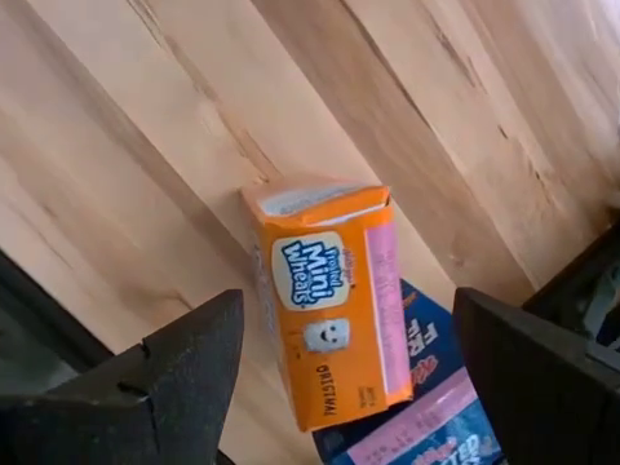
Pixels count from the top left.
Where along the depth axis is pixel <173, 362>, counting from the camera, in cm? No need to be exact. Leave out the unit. 7
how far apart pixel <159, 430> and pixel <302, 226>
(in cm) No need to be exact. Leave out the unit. 7
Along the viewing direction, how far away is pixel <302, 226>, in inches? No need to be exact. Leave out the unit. 5
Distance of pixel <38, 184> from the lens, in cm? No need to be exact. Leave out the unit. 21
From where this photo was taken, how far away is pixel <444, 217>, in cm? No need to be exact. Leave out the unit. 26
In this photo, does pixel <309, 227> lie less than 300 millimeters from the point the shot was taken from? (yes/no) Yes
